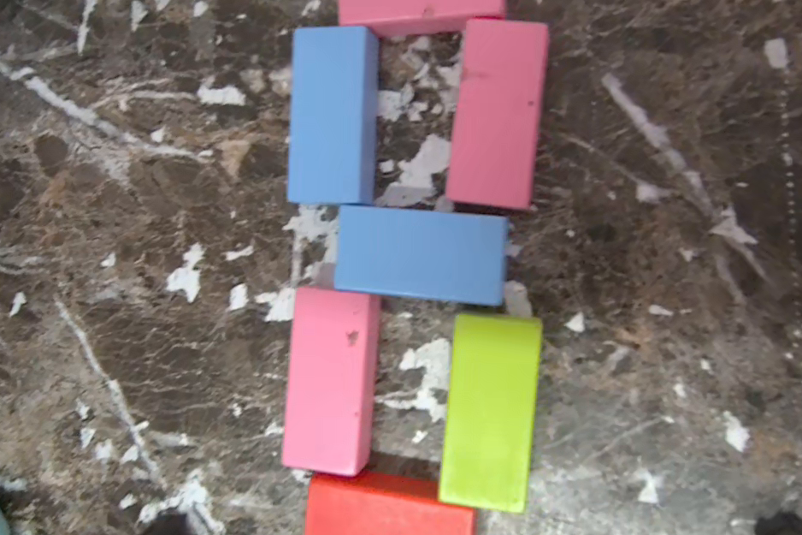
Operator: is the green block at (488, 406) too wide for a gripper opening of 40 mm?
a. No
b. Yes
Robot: a
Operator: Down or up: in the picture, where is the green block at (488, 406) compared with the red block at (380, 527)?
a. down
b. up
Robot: b
